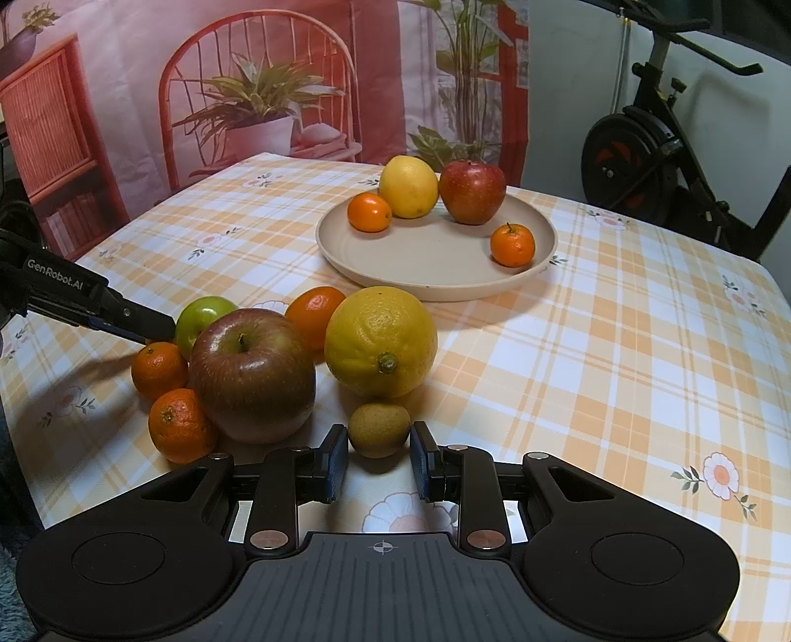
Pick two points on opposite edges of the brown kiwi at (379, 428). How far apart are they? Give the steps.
True size ≈ 2.2 cm
Edges: (378, 458), (381, 403)
Size in pixels = √((381 − 378)² + (458 − 403)²) = 55 px
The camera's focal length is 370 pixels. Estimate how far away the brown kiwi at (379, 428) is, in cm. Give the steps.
Distance = focal length × true size / size in pixels = 370 × 2.2 / 55 = 14.8 cm
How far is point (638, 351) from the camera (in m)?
0.198
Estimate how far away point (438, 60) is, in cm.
65.0
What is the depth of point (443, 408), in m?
0.187
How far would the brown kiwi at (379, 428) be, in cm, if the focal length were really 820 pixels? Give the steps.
Distance = focal length × true size / size in pixels = 820 × 2.2 / 55 = 32.8 cm
